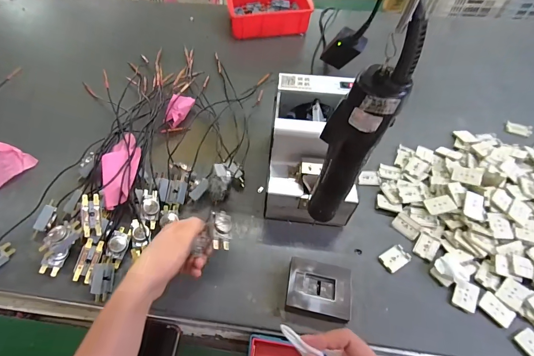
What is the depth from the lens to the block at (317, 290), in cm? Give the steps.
Opposite edges: (287, 284), (351, 297)
Physical size across the view ~ 8.8 cm
Apparent size = sqrt((351 - 287)**2 + (297 - 284)**2) = 65 px
Focal length ~ 310 px
Distance = focal length * physical size / apparent size = 310 * 8.8 / 65 = 42.0 cm
